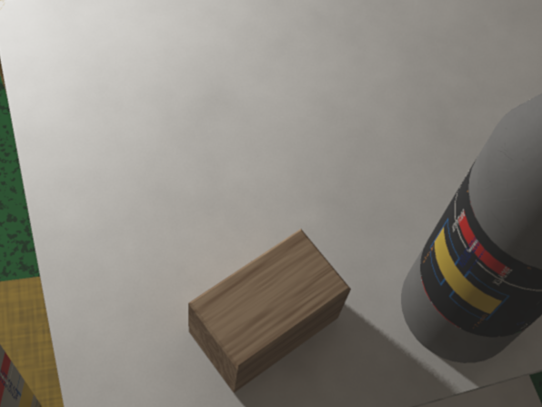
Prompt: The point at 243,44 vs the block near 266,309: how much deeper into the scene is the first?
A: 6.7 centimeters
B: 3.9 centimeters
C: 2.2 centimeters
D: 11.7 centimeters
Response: D

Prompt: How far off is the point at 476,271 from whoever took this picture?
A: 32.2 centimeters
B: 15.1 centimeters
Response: A

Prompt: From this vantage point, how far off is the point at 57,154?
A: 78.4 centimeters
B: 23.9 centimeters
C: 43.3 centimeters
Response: C

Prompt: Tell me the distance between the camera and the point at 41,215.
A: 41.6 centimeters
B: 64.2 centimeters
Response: A

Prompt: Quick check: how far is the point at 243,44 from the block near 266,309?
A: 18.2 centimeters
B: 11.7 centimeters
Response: A

